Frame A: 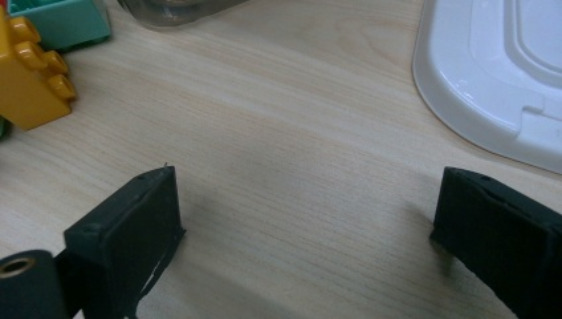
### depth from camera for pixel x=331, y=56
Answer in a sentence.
The distance between the camera and pixel x=331, y=56 comes out to 0.136 m.

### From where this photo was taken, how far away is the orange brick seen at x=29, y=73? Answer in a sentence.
The z-distance from the camera to the orange brick seen at x=29, y=73 is 0.102 m.

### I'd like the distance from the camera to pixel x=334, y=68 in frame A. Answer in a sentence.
From the lens, pixel x=334, y=68 in frame A is about 0.132 m away.

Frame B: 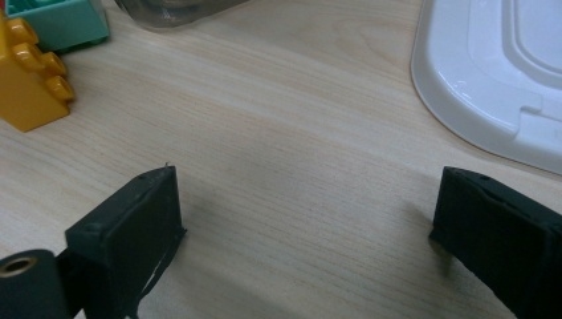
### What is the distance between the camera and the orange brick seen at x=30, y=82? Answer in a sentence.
The orange brick seen at x=30, y=82 has a depth from the camera of 0.105 m.

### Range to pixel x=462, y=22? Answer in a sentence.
The picture puts pixel x=462, y=22 at a depth of 0.128 m.

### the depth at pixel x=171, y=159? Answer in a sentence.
The camera sees pixel x=171, y=159 at a depth of 0.111 m.

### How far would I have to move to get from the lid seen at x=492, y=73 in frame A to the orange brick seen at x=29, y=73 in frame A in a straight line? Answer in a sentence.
In the real scene, the lid seen at x=492, y=73 in frame A and the orange brick seen at x=29, y=73 in frame A are separated by 0.180 m, point to point.

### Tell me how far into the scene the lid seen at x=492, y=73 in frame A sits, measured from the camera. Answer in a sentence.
The lid seen at x=492, y=73 in frame A appears at a camera distance of 0.121 m.

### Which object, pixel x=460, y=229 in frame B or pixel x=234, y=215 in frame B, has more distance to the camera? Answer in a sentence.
Of pixel x=460, y=229 in frame B and pixel x=234, y=215 in frame B, the more remote from the camera is pixel x=234, y=215 in frame B.

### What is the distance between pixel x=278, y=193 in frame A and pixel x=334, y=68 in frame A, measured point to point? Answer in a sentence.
The 3D distance between pixel x=278, y=193 in frame A and pixel x=334, y=68 in frame A comes to 0.066 m.

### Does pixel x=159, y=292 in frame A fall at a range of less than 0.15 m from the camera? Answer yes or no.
yes

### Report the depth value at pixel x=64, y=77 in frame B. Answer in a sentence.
By my estimate, pixel x=64, y=77 in frame B is 0.127 m from the camera.

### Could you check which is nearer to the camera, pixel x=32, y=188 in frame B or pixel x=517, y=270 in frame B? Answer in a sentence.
Between pixel x=32, y=188 in frame B and pixel x=517, y=270 in frame B, the one closer to the camera is pixel x=517, y=270 in frame B.

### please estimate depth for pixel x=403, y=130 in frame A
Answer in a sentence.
Along the camera's viewing axis, pixel x=403, y=130 in frame A is 0.116 m out.

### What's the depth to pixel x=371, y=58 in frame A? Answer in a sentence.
The distance between the lens and pixel x=371, y=58 in frame A is 0.135 m.

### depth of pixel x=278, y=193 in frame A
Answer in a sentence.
The estimated depth of pixel x=278, y=193 in frame A from the camera is 0.104 m.

